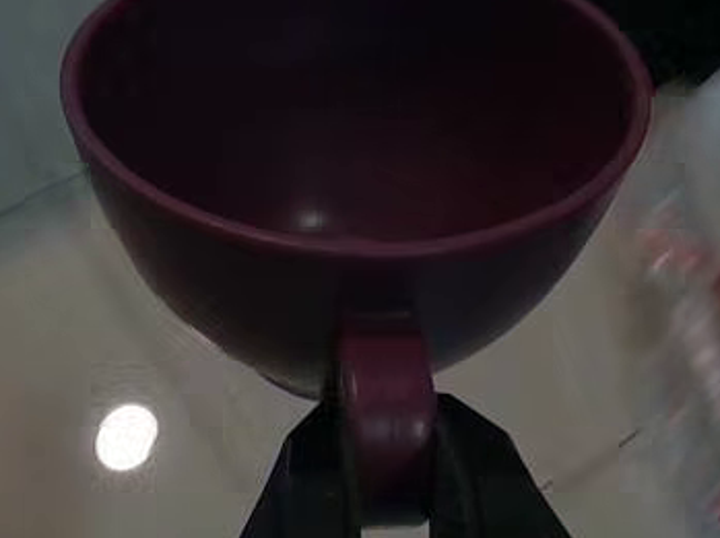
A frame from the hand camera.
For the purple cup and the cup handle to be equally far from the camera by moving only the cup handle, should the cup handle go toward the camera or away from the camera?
Away from the camera.
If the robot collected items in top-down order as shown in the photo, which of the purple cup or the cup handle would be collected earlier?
The purple cup.
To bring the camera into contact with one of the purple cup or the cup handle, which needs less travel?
The cup handle.
